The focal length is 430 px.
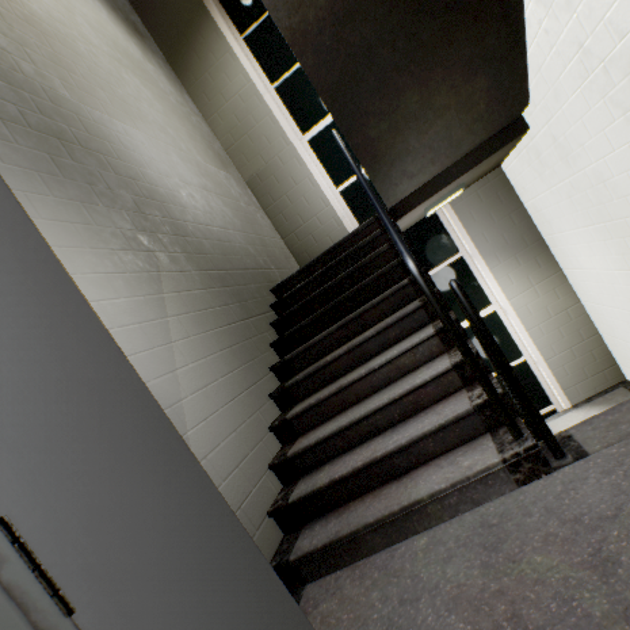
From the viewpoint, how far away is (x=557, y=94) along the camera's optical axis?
3459mm

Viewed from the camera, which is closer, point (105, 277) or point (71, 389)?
point (71, 389)

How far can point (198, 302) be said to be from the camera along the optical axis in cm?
327

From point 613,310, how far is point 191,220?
182 inches

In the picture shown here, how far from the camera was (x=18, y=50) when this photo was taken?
3.22m

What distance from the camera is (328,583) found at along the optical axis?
2028 mm

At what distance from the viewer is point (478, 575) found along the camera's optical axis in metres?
1.49

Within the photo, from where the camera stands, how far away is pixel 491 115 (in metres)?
3.96

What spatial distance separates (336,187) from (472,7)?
3503 mm

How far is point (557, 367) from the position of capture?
19.3 feet

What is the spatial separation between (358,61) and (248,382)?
2348 millimetres

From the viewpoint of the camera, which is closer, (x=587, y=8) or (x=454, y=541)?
(x=454, y=541)

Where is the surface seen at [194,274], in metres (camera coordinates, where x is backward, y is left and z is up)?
(-3.49, 0.94, 0.30)

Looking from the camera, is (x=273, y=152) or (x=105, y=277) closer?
(x=105, y=277)

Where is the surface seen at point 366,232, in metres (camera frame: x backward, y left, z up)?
(-4.55, -0.54, 0.82)

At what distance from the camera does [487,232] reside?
5948mm

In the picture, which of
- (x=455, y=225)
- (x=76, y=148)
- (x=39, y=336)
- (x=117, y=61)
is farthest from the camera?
(x=455, y=225)

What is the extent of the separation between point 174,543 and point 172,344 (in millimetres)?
2002

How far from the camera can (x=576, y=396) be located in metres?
5.87

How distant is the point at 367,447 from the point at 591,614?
1441mm

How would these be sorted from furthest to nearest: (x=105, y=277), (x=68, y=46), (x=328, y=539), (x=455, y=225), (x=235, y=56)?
(x=235, y=56) → (x=455, y=225) → (x=68, y=46) → (x=105, y=277) → (x=328, y=539)

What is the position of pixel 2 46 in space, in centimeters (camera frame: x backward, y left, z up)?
(-307, 199, 169)

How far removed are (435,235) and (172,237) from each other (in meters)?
3.98
